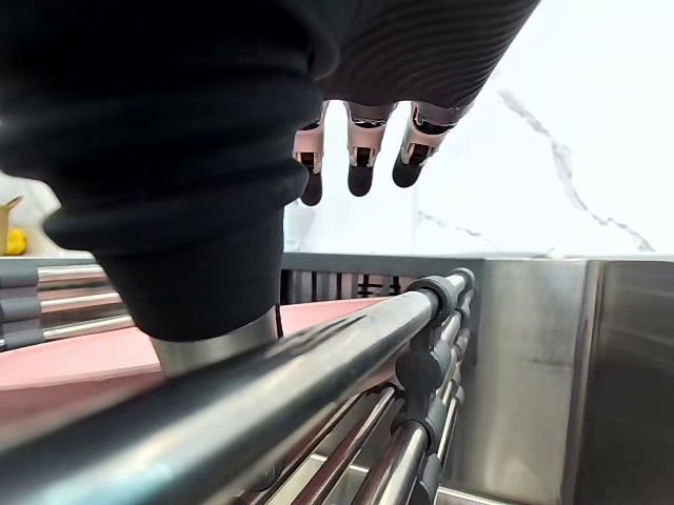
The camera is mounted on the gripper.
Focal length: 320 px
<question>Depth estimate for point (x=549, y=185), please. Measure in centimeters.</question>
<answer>36.0 cm</answer>
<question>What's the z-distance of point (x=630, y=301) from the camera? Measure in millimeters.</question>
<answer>135 mm</answer>
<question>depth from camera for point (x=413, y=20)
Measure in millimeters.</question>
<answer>64 mm</answer>
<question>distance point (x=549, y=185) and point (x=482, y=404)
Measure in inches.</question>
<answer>12.1 in</answer>
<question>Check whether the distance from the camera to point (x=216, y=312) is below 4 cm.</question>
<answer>no</answer>
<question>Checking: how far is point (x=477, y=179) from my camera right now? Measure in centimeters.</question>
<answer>39.2 cm</answer>
